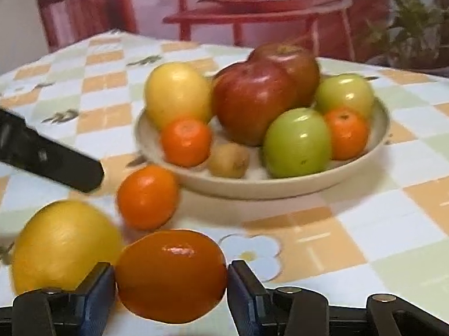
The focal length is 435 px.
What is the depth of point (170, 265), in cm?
13.6
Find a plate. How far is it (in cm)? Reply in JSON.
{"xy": [261, 190], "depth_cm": 24.9}
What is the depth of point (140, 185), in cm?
25.1
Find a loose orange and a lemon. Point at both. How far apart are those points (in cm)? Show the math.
Loose orange: at (148, 196), depth ≈ 24.8 cm
Lemon: at (66, 251), depth ≈ 18.4 cm
Offset in the image plane ≈ 3.8 cm
Depth offset = 24.8 - 18.4 = 6.4 cm
Straight-line distance = √(offset in the image plane² + depth offset²) = √(3.8² + 6.4²) = 7.4 cm
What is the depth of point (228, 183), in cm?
25.0
